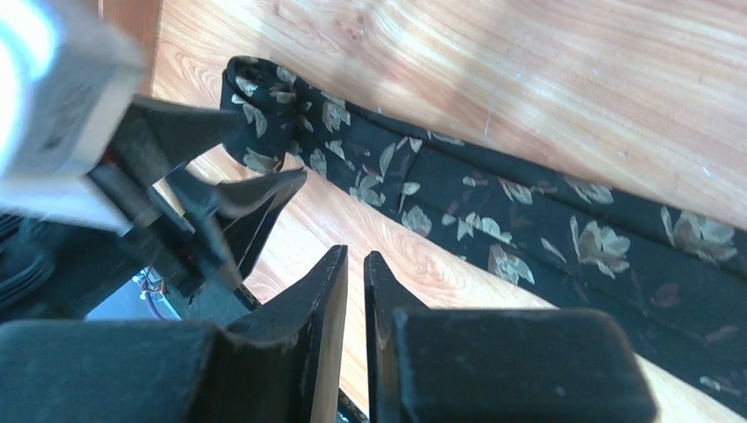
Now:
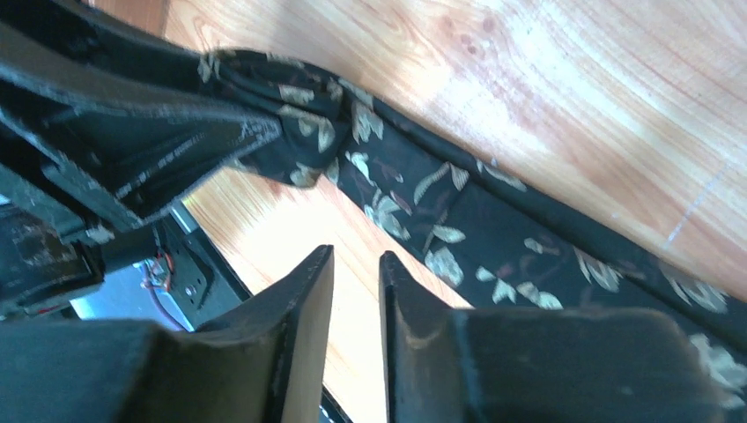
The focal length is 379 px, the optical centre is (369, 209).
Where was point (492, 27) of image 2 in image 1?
[362, 20]
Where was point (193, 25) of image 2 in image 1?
[175, 60]
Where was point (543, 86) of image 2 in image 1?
[397, 51]
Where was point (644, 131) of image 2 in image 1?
[454, 66]
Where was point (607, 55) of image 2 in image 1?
[426, 24]
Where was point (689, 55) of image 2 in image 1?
[464, 15]
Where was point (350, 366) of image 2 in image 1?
hidden
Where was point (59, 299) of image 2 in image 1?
hidden
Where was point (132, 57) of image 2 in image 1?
moved
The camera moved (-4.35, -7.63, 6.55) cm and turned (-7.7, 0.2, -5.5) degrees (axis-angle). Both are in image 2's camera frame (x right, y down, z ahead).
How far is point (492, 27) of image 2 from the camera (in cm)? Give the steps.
In image 1: (362, 20)
Lens distortion: small
With the camera's turn undone = (362, 20) rotated by (7.7, -0.2, 5.5) degrees = (382, -48)
Disparity in x = 382 - 492 = -110 px
Pixels from centre = 382 - 369 = 13 px
Depth = (focal length × move right - pixels from centre × move ahead) / disparity = (379 × (-4.35) - 13 × 6.55) / (-110) = (-1648.65 - 85.15) / (-110) = -1733.8 / (-110) = 15.8 cm
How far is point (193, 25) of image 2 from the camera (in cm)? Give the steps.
In image 1: (175, 60)
Lens distortion: small
With the camera's turn undone = (175, 60) rotated by (7.7, -0.2, 5.5) degrees = (179, -23)
Disparity in y = -23 - 25 = -48 px
Pixels from centre = -23 - 209 = -232 px
Depth = (focal length × move down - pixels from centre × move ahead) / disparity = (379 × (-7.63) - (-232) × 6.55) / (-48) = (-2891.77 - (-1519.6)) / (-48) = -1372.17 / (-48) = 28.6 cm
